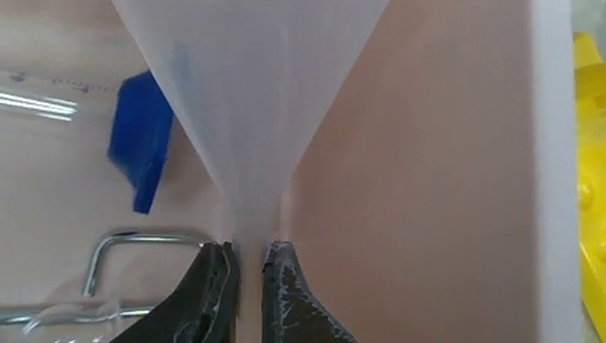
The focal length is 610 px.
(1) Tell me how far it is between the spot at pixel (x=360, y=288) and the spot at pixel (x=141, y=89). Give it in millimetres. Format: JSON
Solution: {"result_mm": 91}
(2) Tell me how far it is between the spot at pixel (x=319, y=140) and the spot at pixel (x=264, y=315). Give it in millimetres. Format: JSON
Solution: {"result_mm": 102}
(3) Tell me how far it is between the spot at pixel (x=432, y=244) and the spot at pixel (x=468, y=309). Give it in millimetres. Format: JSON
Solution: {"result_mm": 18}
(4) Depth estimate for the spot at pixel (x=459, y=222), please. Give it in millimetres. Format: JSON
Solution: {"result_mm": 136}
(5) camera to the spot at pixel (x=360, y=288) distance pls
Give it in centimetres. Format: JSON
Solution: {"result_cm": 16.7}
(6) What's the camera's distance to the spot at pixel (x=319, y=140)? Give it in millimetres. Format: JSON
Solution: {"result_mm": 193}
